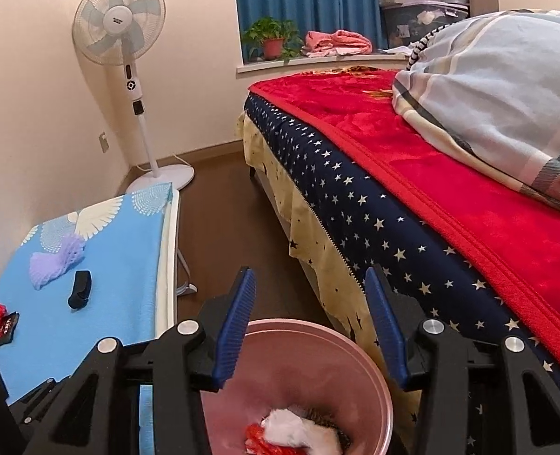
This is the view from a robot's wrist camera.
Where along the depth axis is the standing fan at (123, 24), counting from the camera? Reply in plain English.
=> Approximately 83.4 cm.
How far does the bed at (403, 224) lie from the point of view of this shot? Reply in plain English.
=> Around 23.8 cm.
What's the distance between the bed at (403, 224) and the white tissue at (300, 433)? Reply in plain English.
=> That's roughly 36.6 cm.
